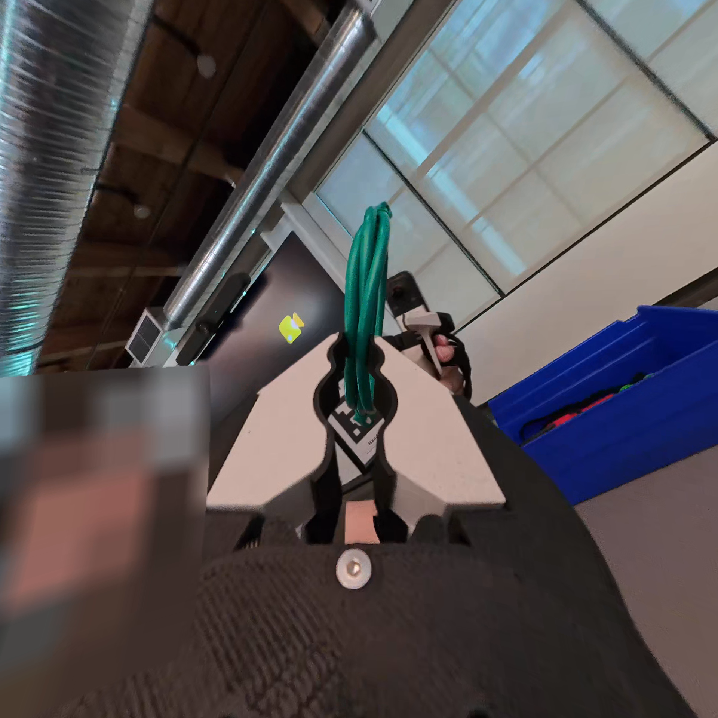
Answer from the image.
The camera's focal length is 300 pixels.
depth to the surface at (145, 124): 2.1 m
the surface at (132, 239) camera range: 3.0 m
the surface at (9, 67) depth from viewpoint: 1.2 m
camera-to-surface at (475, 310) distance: 2.8 m
